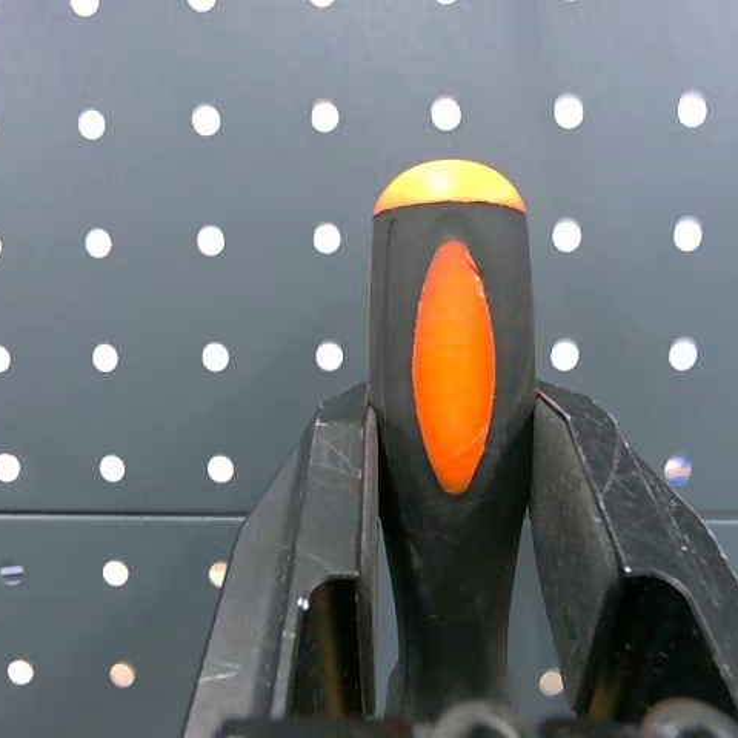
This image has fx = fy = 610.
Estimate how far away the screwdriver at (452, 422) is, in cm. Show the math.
Real size ≈ 7.5 cm
Edges: (452, 160), (452, 703)
Apparent size = 703 − 160 = 543 px
Distance from the camera = focal length × real size ÷ apparent size = 610 × 7.5 ÷ 543 = 8.4 cm
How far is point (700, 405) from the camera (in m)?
0.135
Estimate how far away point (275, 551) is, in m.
0.063
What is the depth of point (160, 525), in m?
0.140
